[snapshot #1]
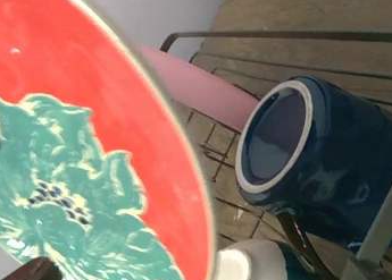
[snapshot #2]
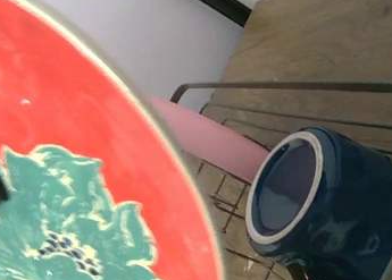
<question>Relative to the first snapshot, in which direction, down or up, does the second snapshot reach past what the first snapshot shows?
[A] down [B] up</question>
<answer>[B] up</answer>
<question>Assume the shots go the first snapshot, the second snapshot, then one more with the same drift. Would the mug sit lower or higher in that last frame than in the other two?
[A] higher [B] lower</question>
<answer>[B] lower</answer>
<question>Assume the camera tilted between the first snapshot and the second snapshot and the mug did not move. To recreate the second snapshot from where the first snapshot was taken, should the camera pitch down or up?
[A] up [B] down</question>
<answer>[A] up</answer>
